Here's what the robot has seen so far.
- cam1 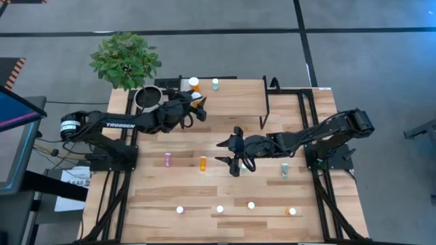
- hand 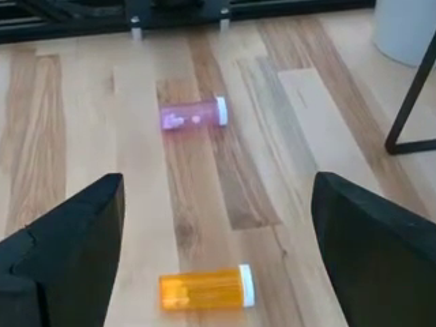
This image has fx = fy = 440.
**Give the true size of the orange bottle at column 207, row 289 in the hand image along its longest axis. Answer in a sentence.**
The longest visible dimension of the orange bottle at column 207, row 289 in the hand image is 6.4 centimetres.

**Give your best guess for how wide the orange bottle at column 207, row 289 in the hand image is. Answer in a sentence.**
To grasp the orange bottle at column 207, row 289 in the hand image, the gripper must open about 2.5 centimetres.

